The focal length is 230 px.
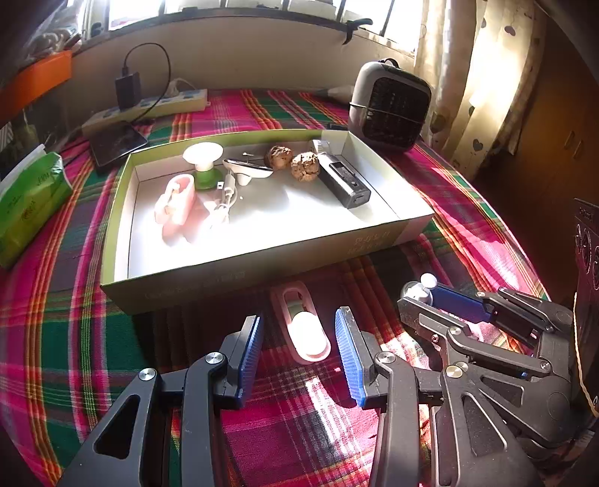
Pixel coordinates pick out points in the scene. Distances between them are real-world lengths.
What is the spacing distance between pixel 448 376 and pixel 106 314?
0.189 m

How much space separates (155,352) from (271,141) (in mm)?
214

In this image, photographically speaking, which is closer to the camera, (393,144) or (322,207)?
(322,207)

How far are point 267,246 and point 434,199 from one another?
24.8 cm

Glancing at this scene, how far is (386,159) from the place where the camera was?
292 millimetres

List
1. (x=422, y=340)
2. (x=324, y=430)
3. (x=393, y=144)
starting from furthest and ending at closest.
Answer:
(x=393, y=144), (x=422, y=340), (x=324, y=430)

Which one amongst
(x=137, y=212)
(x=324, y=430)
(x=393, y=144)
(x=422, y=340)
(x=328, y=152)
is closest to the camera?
(x=324, y=430)

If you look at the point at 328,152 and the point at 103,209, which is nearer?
the point at 103,209

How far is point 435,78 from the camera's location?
1.184ft

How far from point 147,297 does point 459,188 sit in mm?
429

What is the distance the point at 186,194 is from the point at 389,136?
0.934ft

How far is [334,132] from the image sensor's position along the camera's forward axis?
0.236 m

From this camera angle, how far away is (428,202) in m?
0.248

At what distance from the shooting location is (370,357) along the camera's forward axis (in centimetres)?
8.0

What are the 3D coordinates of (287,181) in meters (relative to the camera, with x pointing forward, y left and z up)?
(0.215, 0.011, 0.071)

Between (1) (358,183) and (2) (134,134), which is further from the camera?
(2) (134,134)

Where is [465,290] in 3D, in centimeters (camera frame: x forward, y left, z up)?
(17.6, -15.9, -3.4)

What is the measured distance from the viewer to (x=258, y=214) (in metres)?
0.182

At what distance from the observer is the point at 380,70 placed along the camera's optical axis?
214 mm

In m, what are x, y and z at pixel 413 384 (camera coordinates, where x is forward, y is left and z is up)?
(0.062, -0.038, -0.043)

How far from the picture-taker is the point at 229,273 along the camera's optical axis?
123 mm

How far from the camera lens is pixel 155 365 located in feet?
0.336

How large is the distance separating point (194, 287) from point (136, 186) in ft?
0.461
